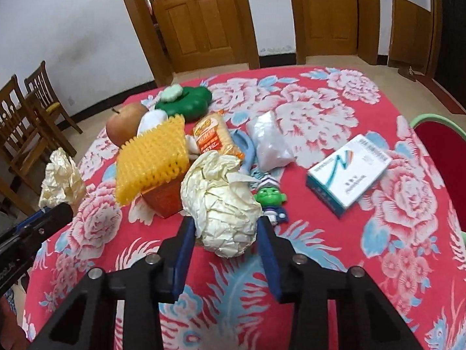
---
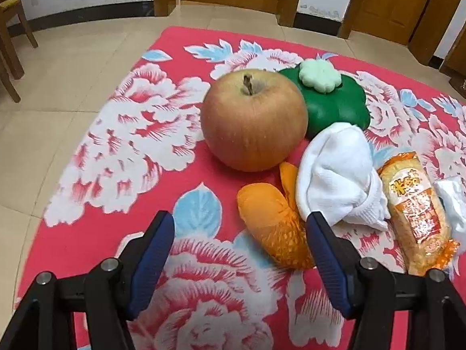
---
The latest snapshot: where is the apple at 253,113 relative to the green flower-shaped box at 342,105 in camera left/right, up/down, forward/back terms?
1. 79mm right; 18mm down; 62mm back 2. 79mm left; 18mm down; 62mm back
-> 2
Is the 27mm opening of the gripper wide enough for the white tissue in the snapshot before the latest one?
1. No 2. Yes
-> 1
